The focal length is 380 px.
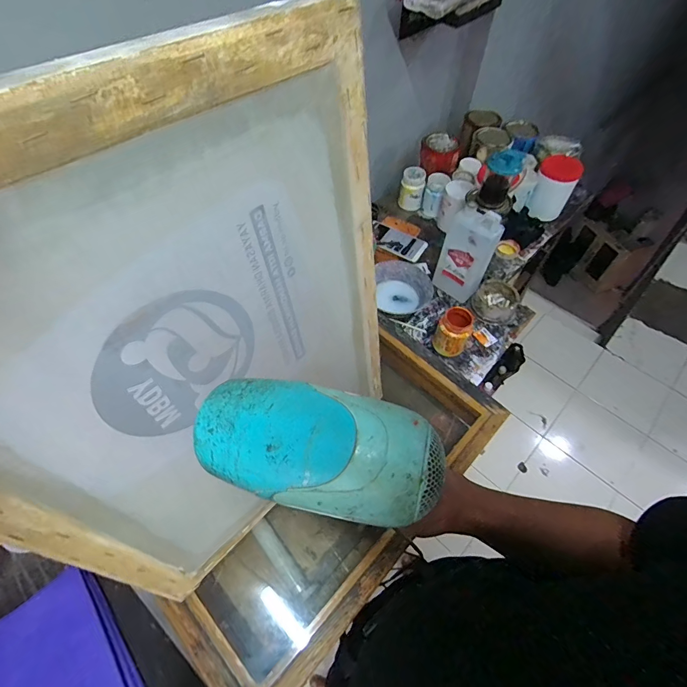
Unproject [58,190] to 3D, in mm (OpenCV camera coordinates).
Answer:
(-131, -71, 173)

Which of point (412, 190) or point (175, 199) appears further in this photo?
point (412, 190)

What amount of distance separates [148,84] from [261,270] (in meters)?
0.129

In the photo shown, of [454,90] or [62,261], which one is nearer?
[62,261]

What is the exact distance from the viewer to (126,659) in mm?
513

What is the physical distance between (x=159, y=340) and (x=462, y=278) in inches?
28.47

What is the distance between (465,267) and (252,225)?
65.2 cm

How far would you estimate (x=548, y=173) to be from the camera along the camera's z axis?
1.009 m

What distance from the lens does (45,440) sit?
0.225 metres

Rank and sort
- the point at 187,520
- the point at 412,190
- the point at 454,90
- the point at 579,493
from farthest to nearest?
the point at 579,493, the point at 454,90, the point at 412,190, the point at 187,520

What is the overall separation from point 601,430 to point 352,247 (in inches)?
64.51

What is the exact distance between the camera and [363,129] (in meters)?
0.287

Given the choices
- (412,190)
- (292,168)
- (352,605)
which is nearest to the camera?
(292,168)

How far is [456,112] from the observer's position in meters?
1.240

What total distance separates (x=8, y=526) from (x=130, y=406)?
0.317 feet

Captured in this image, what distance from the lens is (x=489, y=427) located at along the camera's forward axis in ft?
1.843

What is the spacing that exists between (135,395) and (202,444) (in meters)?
0.073

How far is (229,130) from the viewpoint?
0.215 metres

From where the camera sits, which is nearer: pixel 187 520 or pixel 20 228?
pixel 20 228

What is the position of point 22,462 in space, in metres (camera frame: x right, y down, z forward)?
(-0.188, 0.070, 0.220)

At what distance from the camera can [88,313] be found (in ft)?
0.677

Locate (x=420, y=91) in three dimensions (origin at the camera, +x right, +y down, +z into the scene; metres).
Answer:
(0.238, -0.783, 1.165)

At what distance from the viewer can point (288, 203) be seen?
270 millimetres
